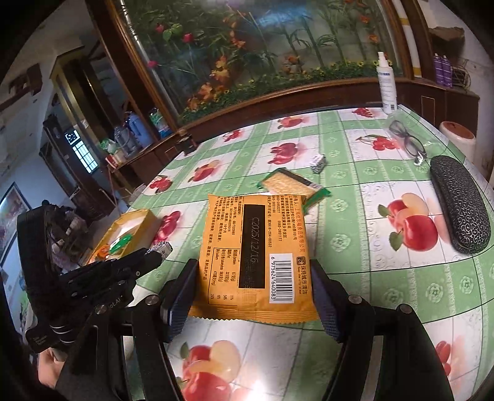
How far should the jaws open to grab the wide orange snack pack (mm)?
66mm.
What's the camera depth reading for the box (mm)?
309mm.
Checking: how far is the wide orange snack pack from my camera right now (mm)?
113mm.
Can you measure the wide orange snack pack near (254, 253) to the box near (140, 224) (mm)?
285mm.
